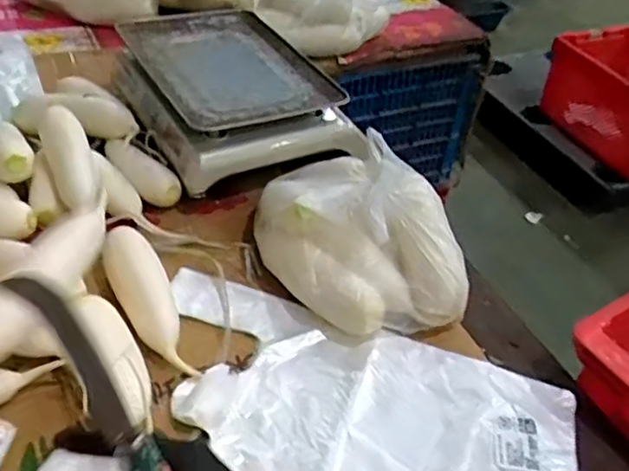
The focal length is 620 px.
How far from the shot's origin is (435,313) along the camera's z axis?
678mm

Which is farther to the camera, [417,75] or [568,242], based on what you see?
[568,242]

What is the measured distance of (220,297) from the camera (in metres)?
0.70

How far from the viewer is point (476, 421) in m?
0.60

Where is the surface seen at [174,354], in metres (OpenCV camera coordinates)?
(-0.143, 0.122, 0.630)

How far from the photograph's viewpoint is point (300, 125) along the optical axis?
2.893ft

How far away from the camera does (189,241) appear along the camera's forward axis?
0.76 metres

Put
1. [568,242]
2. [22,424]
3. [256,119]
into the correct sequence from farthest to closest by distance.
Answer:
[568,242]
[256,119]
[22,424]

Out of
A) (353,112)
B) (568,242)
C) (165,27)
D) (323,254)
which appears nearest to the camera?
(323,254)

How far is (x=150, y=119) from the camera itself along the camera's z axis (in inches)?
35.72

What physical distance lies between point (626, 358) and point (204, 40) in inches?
29.86

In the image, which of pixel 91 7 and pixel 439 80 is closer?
pixel 91 7

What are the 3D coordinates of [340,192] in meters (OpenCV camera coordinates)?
(0.030, -0.049, 0.704)

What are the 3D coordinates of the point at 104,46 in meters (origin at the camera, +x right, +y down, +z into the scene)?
(-0.401, -0.362, 1.179)

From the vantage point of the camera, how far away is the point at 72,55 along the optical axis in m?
1.12

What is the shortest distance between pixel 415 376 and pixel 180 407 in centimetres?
24.2

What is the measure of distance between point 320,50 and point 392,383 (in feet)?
2.67

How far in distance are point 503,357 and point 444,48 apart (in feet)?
3.07

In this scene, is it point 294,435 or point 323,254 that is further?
point 323,254

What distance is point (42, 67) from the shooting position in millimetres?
1068

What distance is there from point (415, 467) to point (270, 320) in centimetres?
21.8

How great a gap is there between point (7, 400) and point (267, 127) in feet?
1.56

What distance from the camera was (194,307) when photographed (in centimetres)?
69.4
